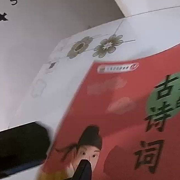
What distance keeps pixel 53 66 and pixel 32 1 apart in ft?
4.127

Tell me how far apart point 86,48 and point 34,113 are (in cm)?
20.5

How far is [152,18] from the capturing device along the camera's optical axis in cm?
34.7

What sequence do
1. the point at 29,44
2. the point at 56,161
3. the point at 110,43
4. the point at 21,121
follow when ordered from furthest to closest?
the point at 29,44
the point at 21,121
the point at 110,43
the point at 56,161

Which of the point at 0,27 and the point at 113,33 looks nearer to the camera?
the point at 113,33

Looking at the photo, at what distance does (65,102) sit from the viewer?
0.336 meters

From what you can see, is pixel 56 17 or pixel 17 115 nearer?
pixel 17 115

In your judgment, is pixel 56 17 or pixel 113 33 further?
pixel 56 17

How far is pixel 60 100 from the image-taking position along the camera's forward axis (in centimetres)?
35.3

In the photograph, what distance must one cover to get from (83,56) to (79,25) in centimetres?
153.6

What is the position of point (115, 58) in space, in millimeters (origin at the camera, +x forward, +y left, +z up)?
(325, -47, 63)

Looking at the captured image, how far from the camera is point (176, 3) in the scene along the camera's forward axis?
320mm

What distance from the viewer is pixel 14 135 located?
0.260 feet

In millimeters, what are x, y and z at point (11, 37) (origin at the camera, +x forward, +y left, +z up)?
(1272, 660, 451)

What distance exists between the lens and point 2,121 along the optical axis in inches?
47.43

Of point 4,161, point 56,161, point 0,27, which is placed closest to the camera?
point 4,161

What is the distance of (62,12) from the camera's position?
163.9cm

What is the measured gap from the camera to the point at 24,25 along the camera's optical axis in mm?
1354

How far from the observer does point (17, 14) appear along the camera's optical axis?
51.07 inches

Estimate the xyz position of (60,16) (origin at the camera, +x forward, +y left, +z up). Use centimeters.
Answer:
(162.9, 32.4, 75.3)

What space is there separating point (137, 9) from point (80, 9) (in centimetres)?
162.6

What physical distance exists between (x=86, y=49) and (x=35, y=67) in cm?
112.3

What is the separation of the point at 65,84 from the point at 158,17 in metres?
0.256
